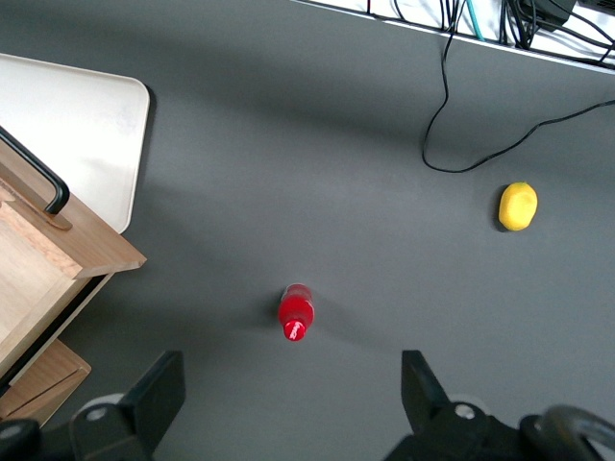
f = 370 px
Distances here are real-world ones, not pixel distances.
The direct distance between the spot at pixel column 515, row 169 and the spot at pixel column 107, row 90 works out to 71.6 cm.
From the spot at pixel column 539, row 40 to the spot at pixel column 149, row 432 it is 79.8 cm.
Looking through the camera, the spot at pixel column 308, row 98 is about 63.1 cm away.
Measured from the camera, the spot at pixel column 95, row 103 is 61.9 cm away.
